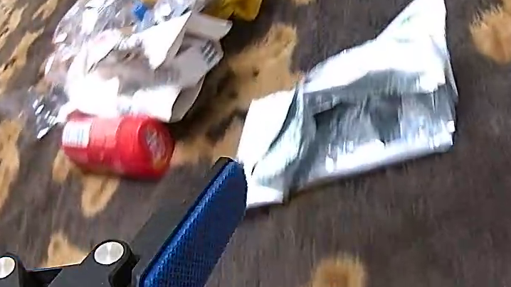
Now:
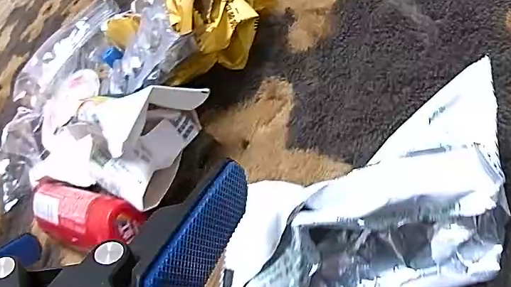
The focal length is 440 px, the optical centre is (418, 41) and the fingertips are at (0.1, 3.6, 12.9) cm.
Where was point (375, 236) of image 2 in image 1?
[358, 114]
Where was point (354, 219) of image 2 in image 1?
[342, 87]
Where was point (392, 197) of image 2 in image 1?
[370, 70]
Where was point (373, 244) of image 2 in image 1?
[356, 120]
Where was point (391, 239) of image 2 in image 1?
[369, 117]
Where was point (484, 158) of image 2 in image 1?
[436, 45]
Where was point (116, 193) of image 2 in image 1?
[144, 113]
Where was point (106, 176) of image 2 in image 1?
[134, 103]
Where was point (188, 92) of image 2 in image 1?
[215, 23]
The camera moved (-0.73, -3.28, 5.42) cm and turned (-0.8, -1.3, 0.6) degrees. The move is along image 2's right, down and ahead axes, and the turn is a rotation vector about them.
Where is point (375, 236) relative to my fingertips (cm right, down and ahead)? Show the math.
Match in image 1: (358, 114)
Lens distortion: too large to triangulate
Depth ≈ 12.7 cm
Right of the camera ≈ -1.3 cm
Down from the camera ≈ 6.1 cm
Offset = (right, down, depth) - fingertips = (-1.3, 6.1, 12.7) - (0.1, 3.6, 12.9) = (-1.4, 2.5, -0.2) cm
Between the fingers? no
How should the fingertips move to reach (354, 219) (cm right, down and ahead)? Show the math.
Match in image 1: (342, 87)
Lens distortion: significant, but it mostly cancels in the depth
Without the rotation = (342, 87) rotated by (0.8, 1.3, -0.6) degrees = (353, 81)
Shift in y = 81 - 219 = -138 px
Pixels from centre = 81 - 41 = 40 px
Depth = (focal length · move down - pixels from centre · move ahead) / shift = (440 · (-3.28) - 40 · 5.42) / (-138) = (-1443.2 - 216.8) / (-138) = -1660 / (-138) = 12.0 cm
Right of the camera ≈ -1.9 cm
Down from the camera ≈ 5.2 cm
Offset = (right, down, depth) - fingertips = (-1.9, 5.2, 12.0) - (0.1, 3.6, 12.9) = (-2.0, 1.6, -0.9) cm
Between the fingers? maybe
